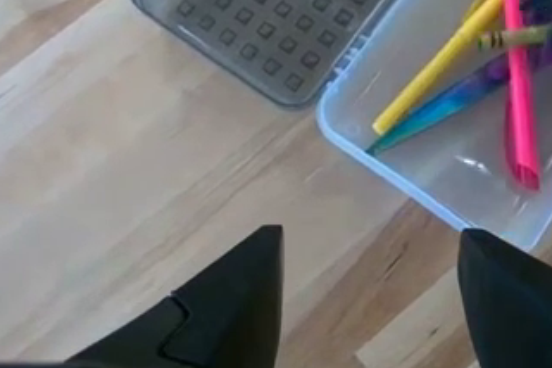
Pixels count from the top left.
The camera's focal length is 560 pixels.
the yellow stick near (439, 63) distance from fingertips (millimeters): 227
fingertips → the pink pen near (518, 87) (millimeters): 233
